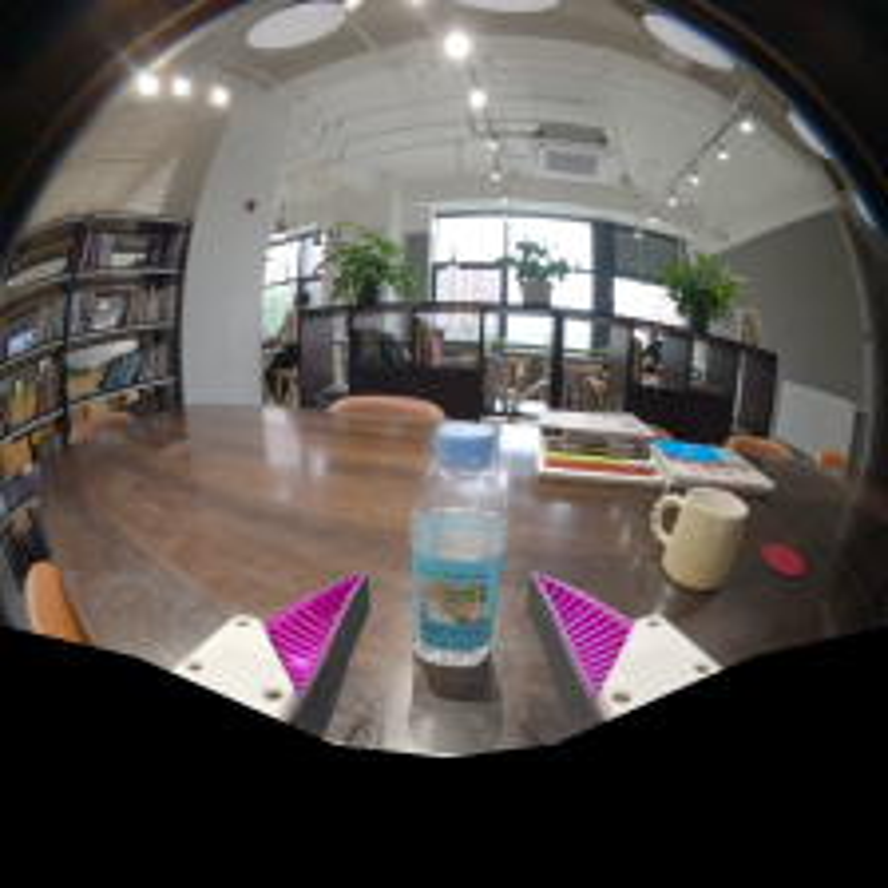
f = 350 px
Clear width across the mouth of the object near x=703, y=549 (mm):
72
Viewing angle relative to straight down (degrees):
74
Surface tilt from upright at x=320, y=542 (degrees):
90
